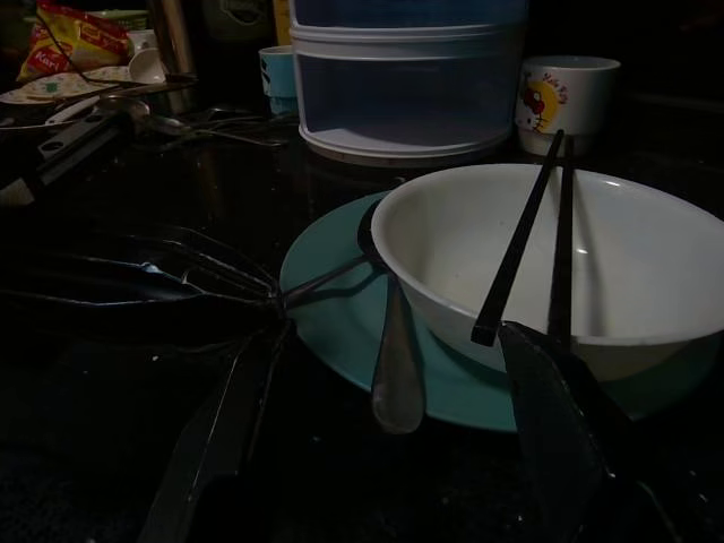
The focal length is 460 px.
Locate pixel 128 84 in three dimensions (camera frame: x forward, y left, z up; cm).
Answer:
(69.7, 36.3, 28.4)

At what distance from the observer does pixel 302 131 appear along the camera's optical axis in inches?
19.72

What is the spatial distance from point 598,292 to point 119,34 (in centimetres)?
101.3

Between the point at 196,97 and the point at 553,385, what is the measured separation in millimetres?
663

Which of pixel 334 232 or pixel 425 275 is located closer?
pixel 425 275

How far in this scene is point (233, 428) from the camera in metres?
0.070

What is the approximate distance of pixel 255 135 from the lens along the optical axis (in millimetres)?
545

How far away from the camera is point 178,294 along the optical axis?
0.348ft

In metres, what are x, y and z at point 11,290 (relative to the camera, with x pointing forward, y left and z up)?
(0.107, 0.084, -0.005)

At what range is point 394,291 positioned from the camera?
238 mm

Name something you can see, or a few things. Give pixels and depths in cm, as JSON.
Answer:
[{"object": "teal plate", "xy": [334, 307], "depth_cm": 23.0}, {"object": "spoon", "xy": [390, 367], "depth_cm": 18.8}]

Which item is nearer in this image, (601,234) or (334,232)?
(601,234)

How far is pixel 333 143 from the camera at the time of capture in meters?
0.463

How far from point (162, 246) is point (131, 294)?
0.014m

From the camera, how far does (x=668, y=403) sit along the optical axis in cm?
17.1

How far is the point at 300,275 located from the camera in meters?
0.249

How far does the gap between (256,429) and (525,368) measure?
56mm

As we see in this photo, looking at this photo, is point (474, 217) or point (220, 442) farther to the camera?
point (474, 217)
